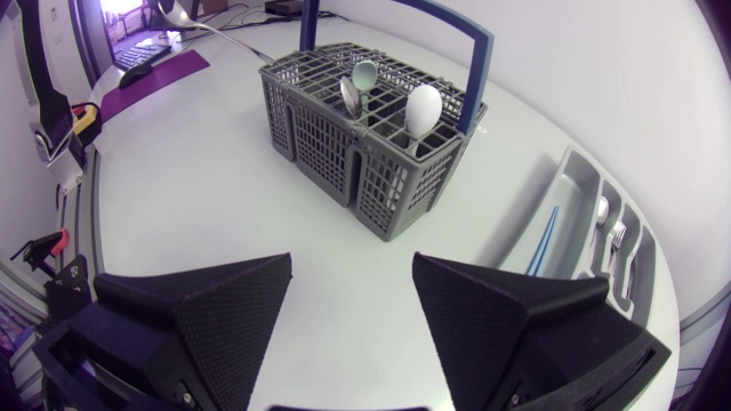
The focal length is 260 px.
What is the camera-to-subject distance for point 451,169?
0.240m

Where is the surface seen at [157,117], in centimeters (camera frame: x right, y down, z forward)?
(-39.8, -15.2, 39.5)

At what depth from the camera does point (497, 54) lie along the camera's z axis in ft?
1.764

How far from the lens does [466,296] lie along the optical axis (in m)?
0.067

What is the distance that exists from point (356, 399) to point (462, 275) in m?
0.180

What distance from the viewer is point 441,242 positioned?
0.897 ft

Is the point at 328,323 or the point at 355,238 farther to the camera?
the point at 355,238

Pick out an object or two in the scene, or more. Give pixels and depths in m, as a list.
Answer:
- metal spoon (350, 95): 0.190 m

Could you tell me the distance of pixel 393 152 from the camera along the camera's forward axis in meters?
0.185

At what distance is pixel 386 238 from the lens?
0.262 m

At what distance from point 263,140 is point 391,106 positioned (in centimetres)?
21.4

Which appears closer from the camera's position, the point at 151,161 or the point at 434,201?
the point at 434,201

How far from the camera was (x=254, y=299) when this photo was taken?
0.243ft

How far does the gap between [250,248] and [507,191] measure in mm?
346

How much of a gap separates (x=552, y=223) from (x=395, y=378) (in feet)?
0.976

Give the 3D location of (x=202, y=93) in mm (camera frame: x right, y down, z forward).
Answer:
(-319, -209, 449)

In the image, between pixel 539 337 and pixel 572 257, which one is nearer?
pixel 539 337

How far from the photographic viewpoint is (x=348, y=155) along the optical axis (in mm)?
232
